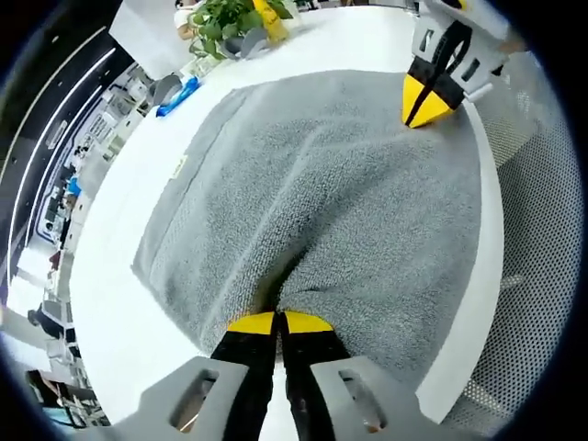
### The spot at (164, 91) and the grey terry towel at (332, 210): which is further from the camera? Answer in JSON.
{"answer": "spot at (164, 91)"}

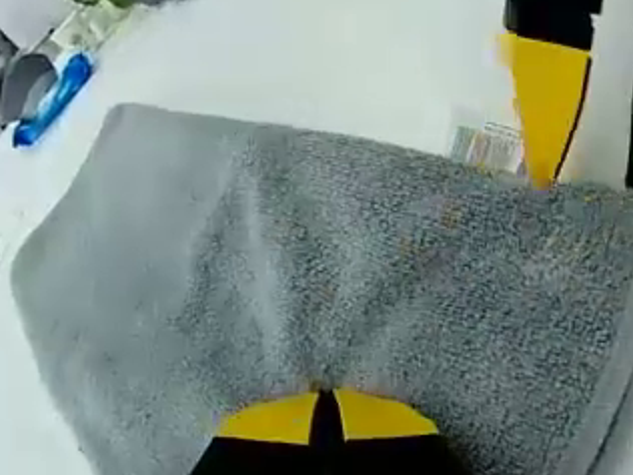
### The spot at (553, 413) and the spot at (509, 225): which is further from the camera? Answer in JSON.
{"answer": "spot at (509, 225)"}

